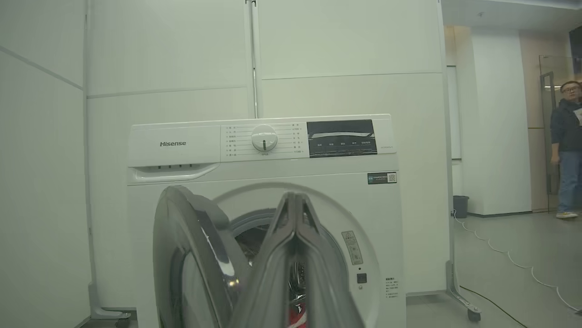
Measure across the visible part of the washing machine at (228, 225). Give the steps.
True size ≈ 52.6 cm
Edges: (129, 229), (401, 220)
Size in pixels = √((401 - 129)² + (229 - 220)²) = 272 px
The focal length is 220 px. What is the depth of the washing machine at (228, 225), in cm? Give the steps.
Distance = focal length × true size / size in pixels = 220 × 52.6 / 272 = 42.5 cm
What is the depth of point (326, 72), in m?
0.934
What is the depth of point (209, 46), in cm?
93.9
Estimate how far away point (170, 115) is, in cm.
94.5
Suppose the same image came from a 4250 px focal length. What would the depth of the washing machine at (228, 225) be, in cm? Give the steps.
Distance = focal length × true size / size in pixels = 4250 × 52.6 / 272 = 821.9 cm
